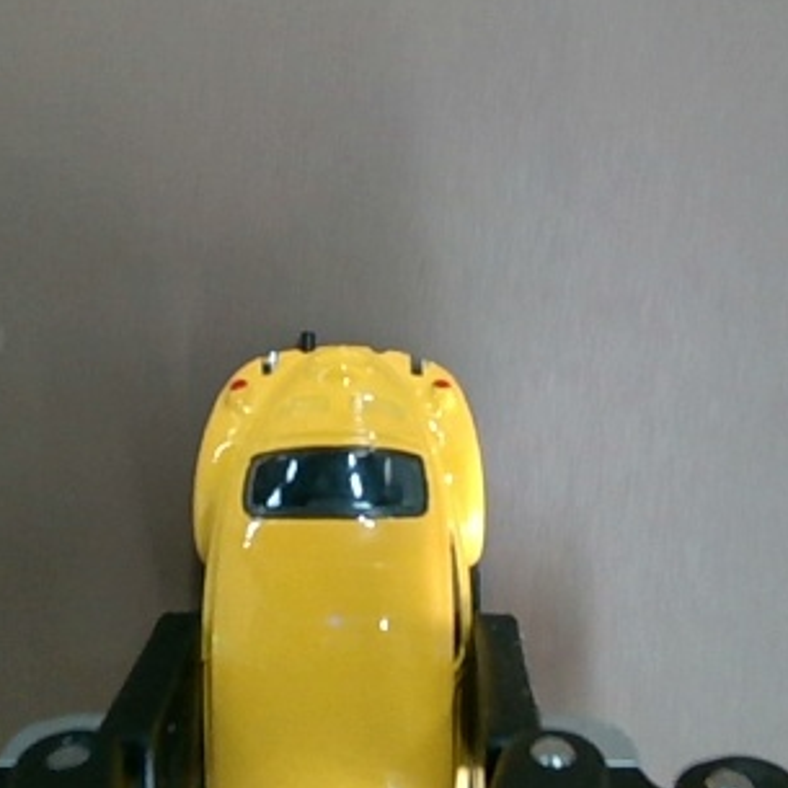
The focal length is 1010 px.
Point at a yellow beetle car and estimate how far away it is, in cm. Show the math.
Position in the image: (342, 518)
Endpoints: (206, 615), (472, 619)
Size in pixels = sqrt((472 - 206)^2 + (619 - 615)^2) = 266 px
True size: about 3.7 cm
Depth = focal length * true size / size in pixels = 1010 * 3.7 / 266 = 14.0 cm
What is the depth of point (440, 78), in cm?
18.1
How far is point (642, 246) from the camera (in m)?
0.18
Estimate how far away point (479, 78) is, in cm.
18.1
